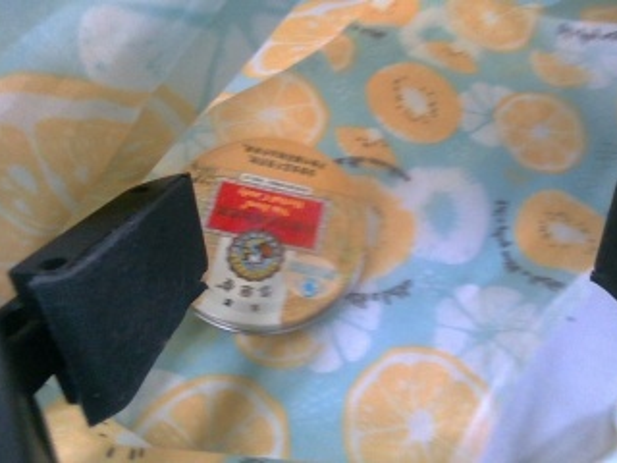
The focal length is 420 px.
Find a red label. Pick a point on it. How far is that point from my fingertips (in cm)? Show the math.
Where the fingertips would meet: pixel (390, 213), depth: about 10.8 cm
Red label: pixel (251, 209), depth: about 14.2 cm
Ahead = object depth - fingertip depth = 14.2 - 10.8 = 3.4 cm
Right of the fingertips: about -4.6 cm
Down from the fingertips: about -0.3 cm
Distance = sqrt(ahead^2 + right^2 + down^2) = sqrt(3.4^2 + (-4.6)^2 + (-0.3)^2) = 5.7 cm
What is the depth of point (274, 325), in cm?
12.9
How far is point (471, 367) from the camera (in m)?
0.157
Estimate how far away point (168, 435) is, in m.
0.130
